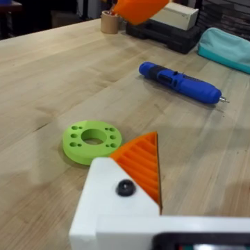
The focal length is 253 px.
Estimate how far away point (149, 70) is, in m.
0.61
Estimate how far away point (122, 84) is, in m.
0.58
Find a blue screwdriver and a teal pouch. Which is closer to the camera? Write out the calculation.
Blue screwdriver: at (179, 82), depth ≈ 57.8 cm
Teal pouch: at (233, 48), depth ≈ 81.2 cm
Compare the depths: 57.8 < 81.2
Answer: blue screwdriver
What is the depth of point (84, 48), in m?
0.70
